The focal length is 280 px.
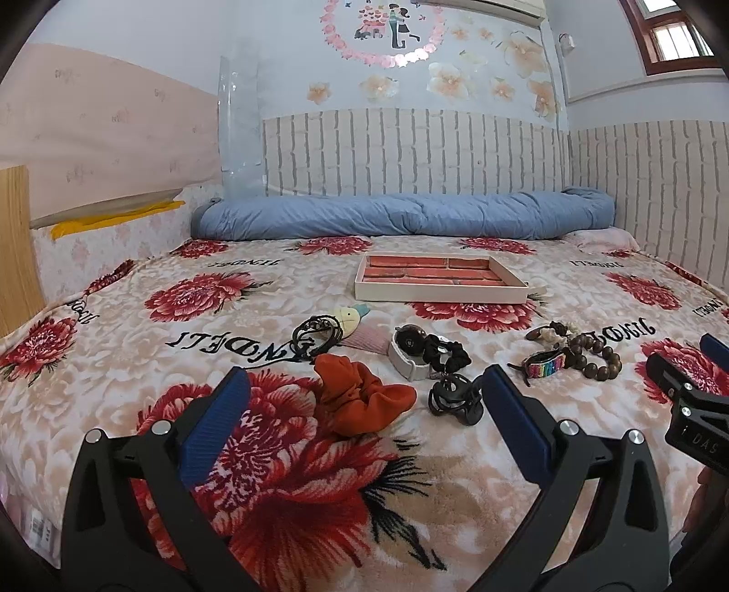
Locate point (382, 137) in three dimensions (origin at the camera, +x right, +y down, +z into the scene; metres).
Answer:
(0.098, -0.802, 1.332)

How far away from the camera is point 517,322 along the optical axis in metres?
0.42

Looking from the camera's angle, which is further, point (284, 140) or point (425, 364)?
point (284, 140)

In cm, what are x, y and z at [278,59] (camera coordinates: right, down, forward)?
(-49.0, -131.6, 115.3)

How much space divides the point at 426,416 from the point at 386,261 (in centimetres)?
50.8

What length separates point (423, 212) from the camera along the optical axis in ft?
3.49

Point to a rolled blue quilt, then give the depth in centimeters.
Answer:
[401, 216], 105.9 centimeters

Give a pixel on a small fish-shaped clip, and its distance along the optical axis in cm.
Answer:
(349,316), 37.9 cm

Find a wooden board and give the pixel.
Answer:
[18, 245]

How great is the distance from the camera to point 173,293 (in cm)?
56.0

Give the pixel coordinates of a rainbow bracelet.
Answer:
(544,367)

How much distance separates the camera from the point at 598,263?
728 mm

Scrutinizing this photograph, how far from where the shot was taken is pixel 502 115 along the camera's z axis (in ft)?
4.04

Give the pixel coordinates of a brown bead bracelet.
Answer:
[596,357]

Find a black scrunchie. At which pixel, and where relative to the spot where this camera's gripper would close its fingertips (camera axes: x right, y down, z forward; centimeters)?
(428, 352), offset (7.3, 3.6, 17.7)

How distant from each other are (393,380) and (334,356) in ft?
0.30

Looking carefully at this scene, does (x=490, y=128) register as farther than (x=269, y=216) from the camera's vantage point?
Yes

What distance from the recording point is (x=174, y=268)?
76.7 centimetres

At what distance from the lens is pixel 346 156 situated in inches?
54.17

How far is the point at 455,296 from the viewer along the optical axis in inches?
19.15

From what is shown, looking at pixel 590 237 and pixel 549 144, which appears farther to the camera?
pixel 549 144

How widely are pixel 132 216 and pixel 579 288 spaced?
1.36 metres

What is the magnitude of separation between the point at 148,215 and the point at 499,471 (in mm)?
1188
